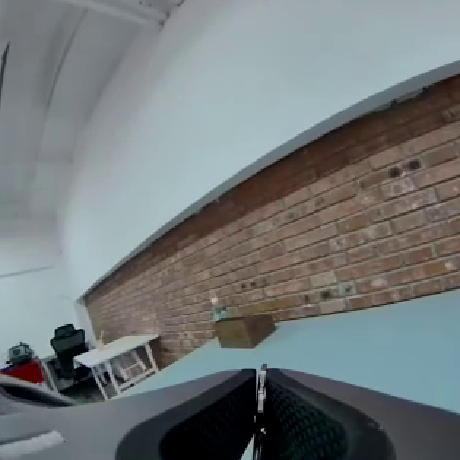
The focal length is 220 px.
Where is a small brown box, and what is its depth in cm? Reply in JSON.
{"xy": [246, 330], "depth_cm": 77.3}
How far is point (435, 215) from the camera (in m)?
0.59
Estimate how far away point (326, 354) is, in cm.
55.9
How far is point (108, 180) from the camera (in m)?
1.53
